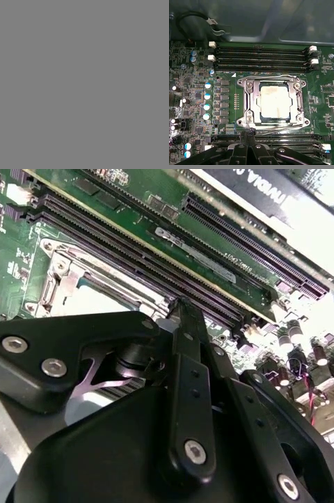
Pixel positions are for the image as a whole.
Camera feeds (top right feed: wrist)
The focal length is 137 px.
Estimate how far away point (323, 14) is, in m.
0.154
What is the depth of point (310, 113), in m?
0.196
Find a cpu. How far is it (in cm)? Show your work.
Position in the image: (275, 102)
Edges: (260, 101), (292, 102)
Size in the image = √((292 − 260)² + (102 − 101)²) = 32 px
Physical size ≈ 4.5 cm
Depth = focal length × physical size ÷ size in the image = 137 × 4.5 ÷ 32 = 19.3 cm
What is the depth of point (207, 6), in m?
0.146
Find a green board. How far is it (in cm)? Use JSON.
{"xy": [197, 68], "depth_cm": 19.9}
